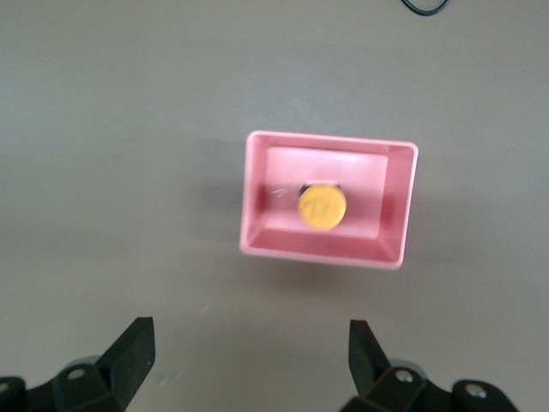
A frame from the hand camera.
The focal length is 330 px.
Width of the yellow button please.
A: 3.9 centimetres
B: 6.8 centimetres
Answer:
A
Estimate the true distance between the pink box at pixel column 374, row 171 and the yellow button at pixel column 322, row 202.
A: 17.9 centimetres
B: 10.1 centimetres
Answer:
B
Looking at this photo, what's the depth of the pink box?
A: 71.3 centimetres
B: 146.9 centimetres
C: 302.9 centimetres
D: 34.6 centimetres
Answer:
D
